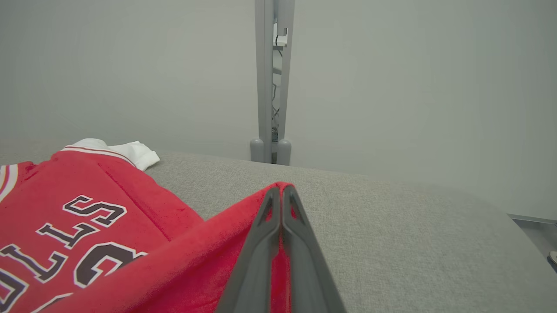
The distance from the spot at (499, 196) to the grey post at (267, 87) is sixty-seven centimetres.
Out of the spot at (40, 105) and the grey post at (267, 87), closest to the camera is the grey post at (267, 87).
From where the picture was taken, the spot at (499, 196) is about fifty-five centimetres away.
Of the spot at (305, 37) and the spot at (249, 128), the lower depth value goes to the spot at (305, 37).
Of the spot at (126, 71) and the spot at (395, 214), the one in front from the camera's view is the spot at (395, 214).
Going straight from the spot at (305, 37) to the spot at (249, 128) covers twenty-four centimetres.
